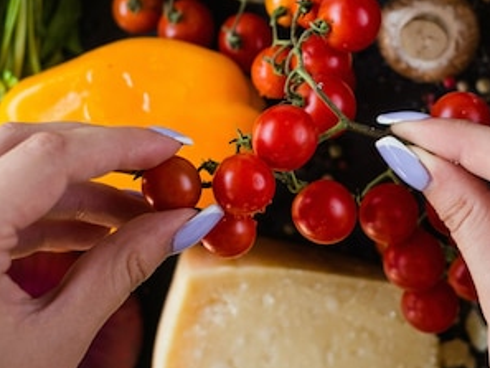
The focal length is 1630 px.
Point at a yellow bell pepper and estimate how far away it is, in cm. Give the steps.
Position in the image: (144, 96)
Edges: (12, 89), (259, 103)
Apparent size = sqrt((259 - 12)^2 + (103 - 89)^2) = 247 px
Actual size: about 10.0 cm
Distance from the camera = focal length * actual size / apparent size = 1630 * 10.0 / 247 = 66.0 cm
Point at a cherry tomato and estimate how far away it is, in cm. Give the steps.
Position in the image: (284, 137)
Edges: (258, 117), (310, 155)
Apparent size = sqrt((310 - 258)^2 + (155 - 117)^2) = 64 px
Actual size: about 2.3 cm
Distance from the camera = focal length * actual size / apparent size = 1630 * 2.3 / 64 = 58.6 cm
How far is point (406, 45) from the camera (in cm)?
67.1
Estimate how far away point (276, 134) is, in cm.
56.5
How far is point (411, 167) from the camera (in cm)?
54.4
